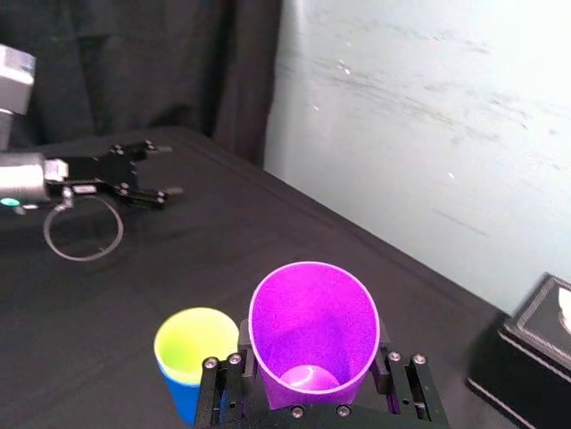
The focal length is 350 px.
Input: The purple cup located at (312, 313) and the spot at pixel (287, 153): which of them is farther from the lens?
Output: The spot at pixel (287, 153)
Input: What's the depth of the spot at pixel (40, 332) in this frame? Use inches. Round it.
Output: 15 inches
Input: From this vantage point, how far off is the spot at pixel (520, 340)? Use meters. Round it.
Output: 0.31 meters
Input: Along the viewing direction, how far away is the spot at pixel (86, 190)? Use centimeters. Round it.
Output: 41 centimeters
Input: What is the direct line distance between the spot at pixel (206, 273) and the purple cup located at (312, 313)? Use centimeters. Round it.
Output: 31 centimeters
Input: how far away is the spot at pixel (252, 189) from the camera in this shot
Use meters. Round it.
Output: 0.67 meters
